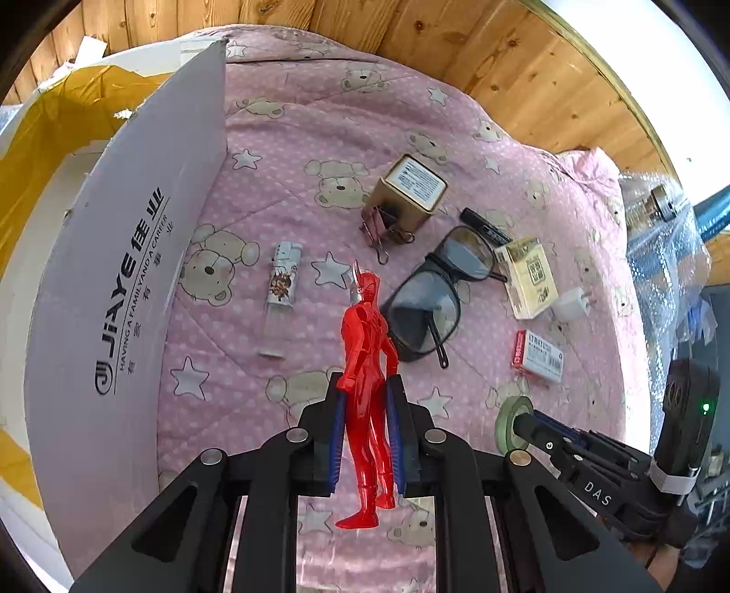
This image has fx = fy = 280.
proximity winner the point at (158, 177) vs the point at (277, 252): The point at (158, 177).
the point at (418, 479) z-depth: 66 millimeters.
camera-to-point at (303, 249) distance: 201 millimeters.
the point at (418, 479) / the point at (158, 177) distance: 168 millimeters.
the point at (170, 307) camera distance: 159 millimeters.
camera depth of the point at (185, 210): 149 millimeters.
